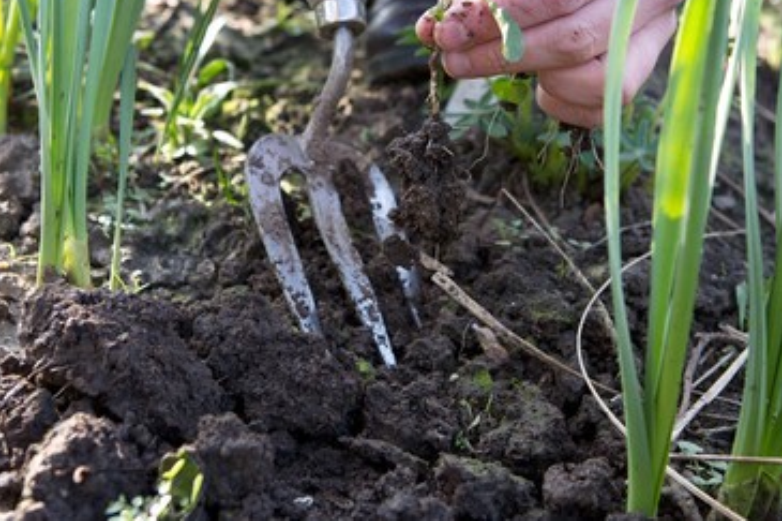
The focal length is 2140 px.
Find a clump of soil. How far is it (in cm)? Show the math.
Location: (429, 185)
Opposite edges: (425, 121), (433, 245)
Span in the image = √((433 - 425)² + (245 - 121)²) = 124 px
Physical span ≈ 6.0 cm
Distance from the camera = focal length × physical span / span in the image = 2140 × 6.0 / 124 = 103.5 cm
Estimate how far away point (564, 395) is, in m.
1.011
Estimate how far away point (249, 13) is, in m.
1.473
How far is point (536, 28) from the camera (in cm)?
97.6
